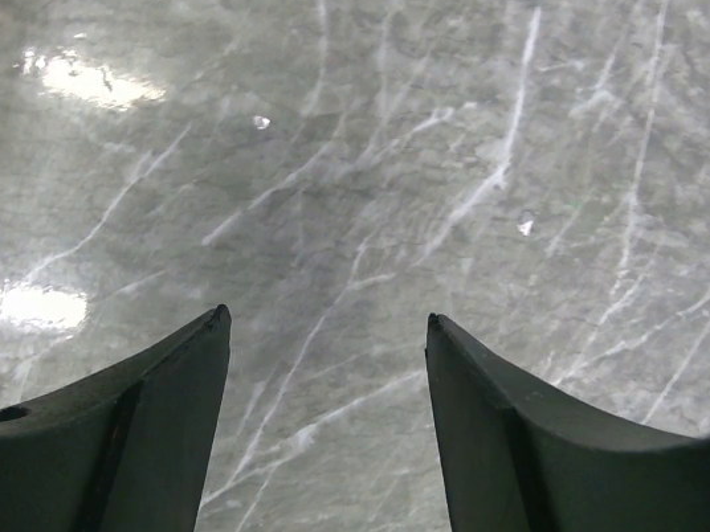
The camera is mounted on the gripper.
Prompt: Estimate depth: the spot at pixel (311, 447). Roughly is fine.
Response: 12 inches.

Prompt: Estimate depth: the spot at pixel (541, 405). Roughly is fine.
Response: 3 inches.

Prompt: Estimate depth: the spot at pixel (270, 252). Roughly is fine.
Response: 11 inches.

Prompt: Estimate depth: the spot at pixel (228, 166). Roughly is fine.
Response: 10 inches.

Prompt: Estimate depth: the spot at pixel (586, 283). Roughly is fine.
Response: 14 inches.

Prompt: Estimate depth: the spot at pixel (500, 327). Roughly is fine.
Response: 13 inches.

